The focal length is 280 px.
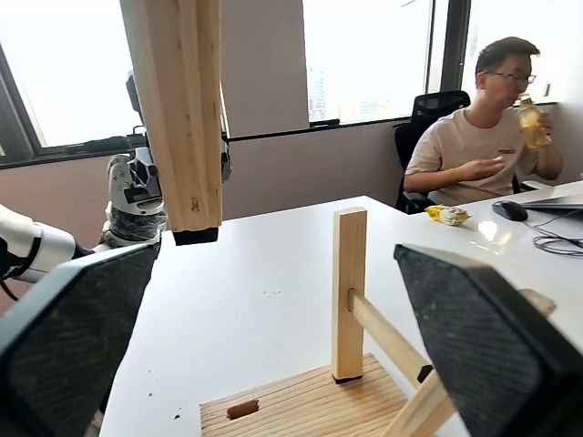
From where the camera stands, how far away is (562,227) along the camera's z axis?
0.685 m

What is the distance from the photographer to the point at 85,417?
61 millimetres

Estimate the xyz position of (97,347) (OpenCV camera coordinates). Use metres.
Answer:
(-0.045, 0.027, 0.066)

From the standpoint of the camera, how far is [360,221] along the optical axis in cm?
30.4

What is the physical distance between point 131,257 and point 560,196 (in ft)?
3.904

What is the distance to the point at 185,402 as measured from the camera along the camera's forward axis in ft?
1.187

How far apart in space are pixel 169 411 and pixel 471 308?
405 mm

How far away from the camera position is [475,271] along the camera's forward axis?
6.4cm

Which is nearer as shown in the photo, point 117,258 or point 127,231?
point 117,258

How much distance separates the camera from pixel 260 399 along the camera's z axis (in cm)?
33.2

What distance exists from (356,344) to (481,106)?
1.150 m

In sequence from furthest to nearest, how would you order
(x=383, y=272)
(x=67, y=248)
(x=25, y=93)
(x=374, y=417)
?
1. (x=25, y=93)
2. (x=383, y=272)
3. (x=67, y=248)
4. (x=374, y=417)

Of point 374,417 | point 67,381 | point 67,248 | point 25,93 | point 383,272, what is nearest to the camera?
point 67,381

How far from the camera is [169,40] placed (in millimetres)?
156

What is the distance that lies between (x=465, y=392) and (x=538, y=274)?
0.651 meters

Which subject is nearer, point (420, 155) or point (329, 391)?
point (329, 391)

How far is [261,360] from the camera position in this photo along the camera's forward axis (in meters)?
0.410

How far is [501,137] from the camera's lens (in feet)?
3.531

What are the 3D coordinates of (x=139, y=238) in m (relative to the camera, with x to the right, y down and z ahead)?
(-0.213, 0.008, 0.403)

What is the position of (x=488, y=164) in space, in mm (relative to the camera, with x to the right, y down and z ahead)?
(730, -251, 1000)

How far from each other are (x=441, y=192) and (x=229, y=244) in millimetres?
919

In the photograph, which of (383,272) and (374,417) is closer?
(374,417)
